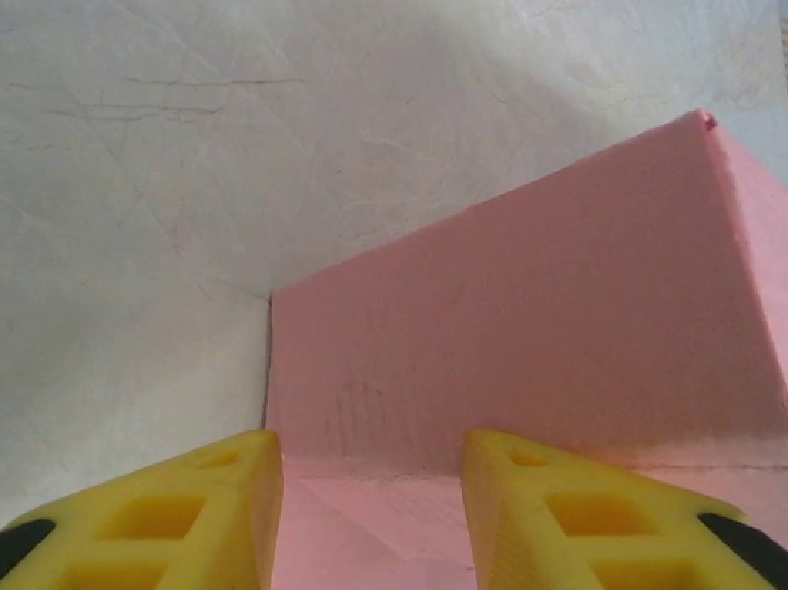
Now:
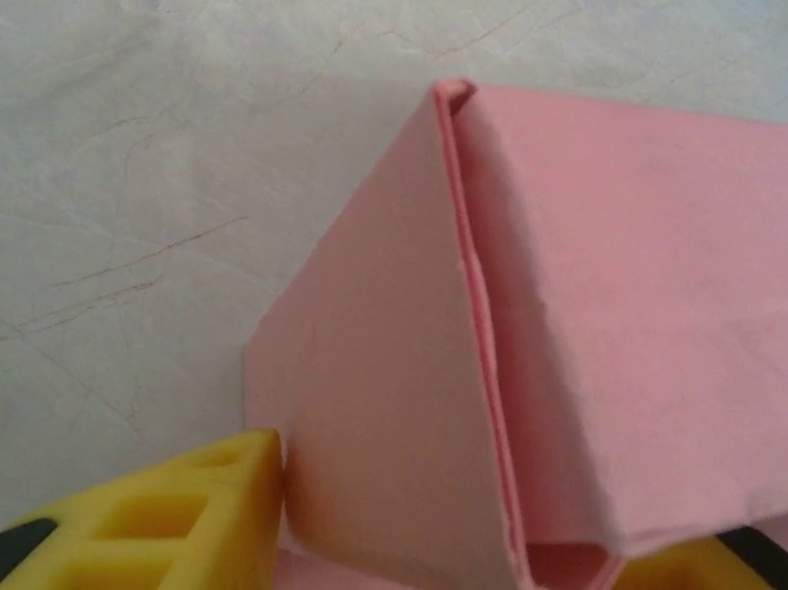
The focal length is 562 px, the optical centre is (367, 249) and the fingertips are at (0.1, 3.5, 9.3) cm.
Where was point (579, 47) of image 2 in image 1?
[577, 39]
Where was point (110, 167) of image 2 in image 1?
out of view
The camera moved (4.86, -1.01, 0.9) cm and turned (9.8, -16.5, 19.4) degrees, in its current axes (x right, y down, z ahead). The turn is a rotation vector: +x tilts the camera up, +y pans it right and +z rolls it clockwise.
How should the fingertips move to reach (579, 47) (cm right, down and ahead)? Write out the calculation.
Match in image 1: (577, 39)
Lens distortion: small
With the camera's turn undone = (577, 39) rotated by (-9.8, 16.5, -19.4) degrees = (687, 31)
Shift in x = 687 - 579 = 108 px
Pixels from centre = 687 - 367 = 320 px
Depth = (focal length * move right - pixels from centre * move ahead) / shift = (562 * 4.86 - 320 * 0.9) / 108 = (2731.32 - 288) / 108 = 2443.32 / 108 = 22.6 cm
Right of the camera = (x - centre x) * depth / focal length = (579 - 367) * 22.6 / 562 = 8.5 cm
Down from the camera = (y - centre y) * depth / focal length = (47 - 249) * 22.6 / 562 = -8.1 cm
From the fingertips = (right, down, depth) - fingertips = (8.5, -8.1, 22.6) - (0.1, 3.5, 9.3) = (8.4, -11.6, 13.3) cm
Is that point where the fingertips would close? no
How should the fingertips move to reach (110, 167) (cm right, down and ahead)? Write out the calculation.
Match in image 1: out of view, so can't triangulate
Depth: about 13.9 cm
Right of the camera = (x - centre x) * depth / focal length = (110 - 367) * 13.9 / 562 = -6.4 cm
Down from the camera = (y - centre y) * depth / focal length = (167 - 249) * 13.9 / 562 = -2.0 cm
From the fingertips = (right, down, depth) - fingertips = (-6.4, -2.0, 13.9) - (0.1, 3.5, 9.3) = (-6.5, -5.5, 4.6) cm
Is that point where the fingertips would close? no
